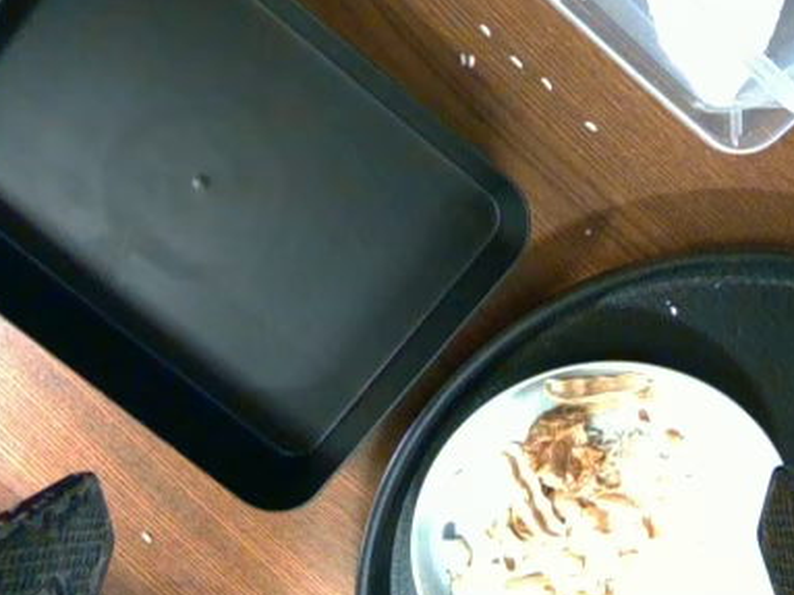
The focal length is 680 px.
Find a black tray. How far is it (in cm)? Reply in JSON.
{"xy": [100, 121], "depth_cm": 32.1}
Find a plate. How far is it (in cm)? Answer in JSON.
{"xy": [722, 455], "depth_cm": 33.0}
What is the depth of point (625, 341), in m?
0.330
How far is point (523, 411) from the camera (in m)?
0.328
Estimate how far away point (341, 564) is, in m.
0.352
